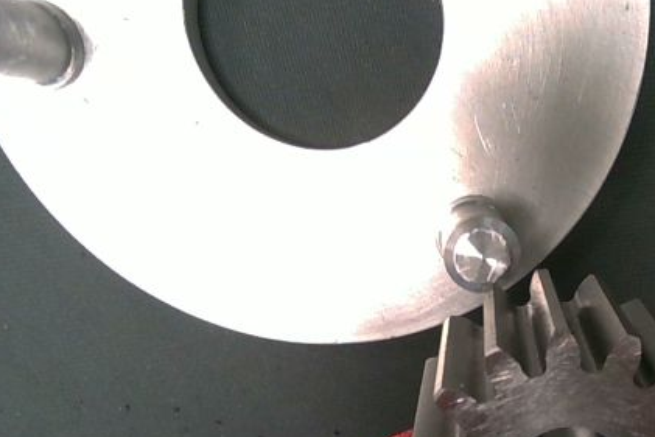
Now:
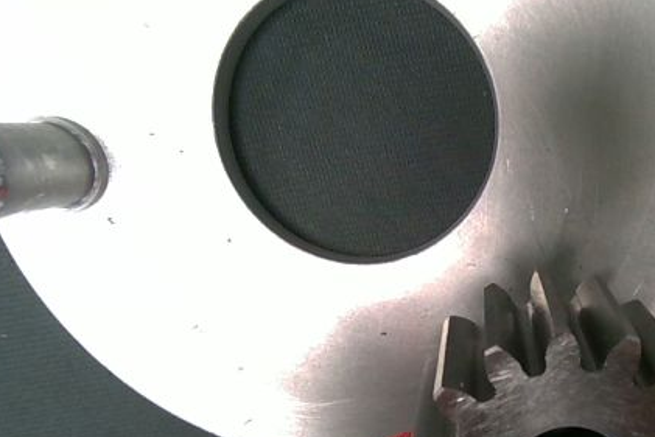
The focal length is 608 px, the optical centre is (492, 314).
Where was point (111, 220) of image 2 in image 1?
[86, 99]
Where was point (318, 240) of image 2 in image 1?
[279, 130]
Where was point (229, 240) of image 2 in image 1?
[196, 123]
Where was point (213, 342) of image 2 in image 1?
[181, 221]
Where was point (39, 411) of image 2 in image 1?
[15, 290]
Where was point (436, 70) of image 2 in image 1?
out of view
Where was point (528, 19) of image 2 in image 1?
out of view
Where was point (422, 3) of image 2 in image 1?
out of view
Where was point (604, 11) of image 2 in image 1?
out of view
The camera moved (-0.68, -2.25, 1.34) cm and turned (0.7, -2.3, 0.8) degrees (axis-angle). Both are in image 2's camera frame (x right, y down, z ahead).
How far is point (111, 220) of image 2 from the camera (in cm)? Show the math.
In image 1: (86, 99)
Lens distortion: too large to triangulate
Depth ≈ 10.6 cm
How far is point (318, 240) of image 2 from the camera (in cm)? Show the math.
In image 1: (279, 130)
Lens distortion: small
Without the rotation = (279, 130) rotated by (-0.7, 2.3, -0.8) degrees = (304, 143)
Disparity in y = 143 - 240 = -97 px
Pixels from centre = 143 - 314 = -171 px
Depth = (focal length * move down - pixels from centre * move ahead) / disparity = (608 * (-2.25) - (-171) * 1.34) / (-97) = (-1368 - (-229.14)) / (-97) = -1138.86 / (-97) = 11.7 cm
